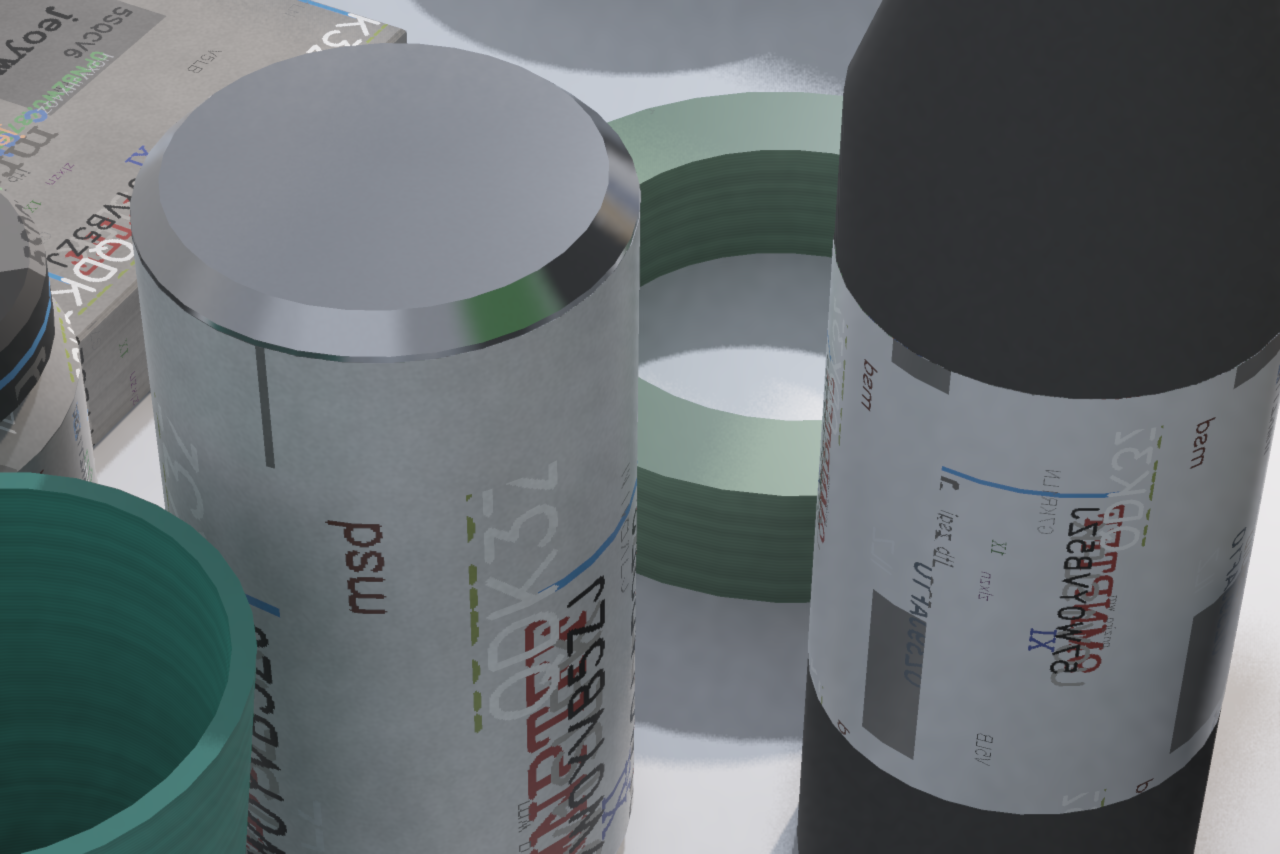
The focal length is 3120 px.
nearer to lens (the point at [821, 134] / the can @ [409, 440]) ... can @ [409, 440]
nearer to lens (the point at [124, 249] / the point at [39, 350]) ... point at [39, 350]
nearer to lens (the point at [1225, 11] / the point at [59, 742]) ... point at [1225, 11]
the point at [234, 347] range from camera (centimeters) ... 38.6
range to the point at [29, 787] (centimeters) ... 42.5
